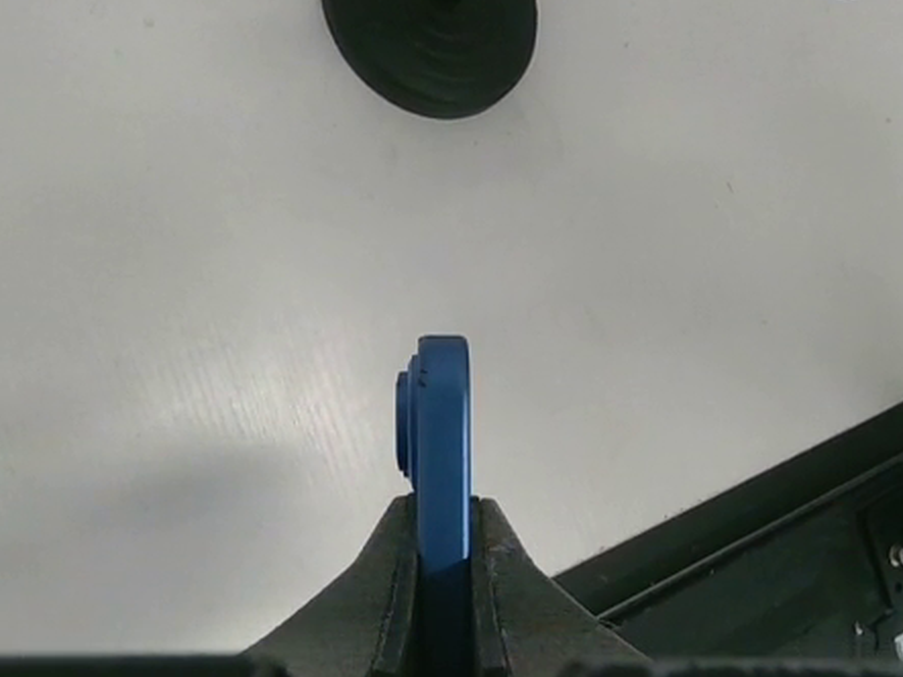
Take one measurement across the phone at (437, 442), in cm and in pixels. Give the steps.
Physical size ≈ 3.6 cm
Edges: (437, 337), (437, 571)
Apparent size = 571 − 337 = 234 px
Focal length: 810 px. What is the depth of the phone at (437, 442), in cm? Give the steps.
Distance = focal length × physical size / apparent size = 810 × 3.6 / 234 = 12.5 cm
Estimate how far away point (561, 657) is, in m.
0.077
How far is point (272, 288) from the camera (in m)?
0.366
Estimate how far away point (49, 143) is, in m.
0.332
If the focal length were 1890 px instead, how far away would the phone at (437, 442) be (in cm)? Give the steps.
Distance = focal length × physical size / apparent size = 1890 × 3.6 / 234 = 29.1 cm
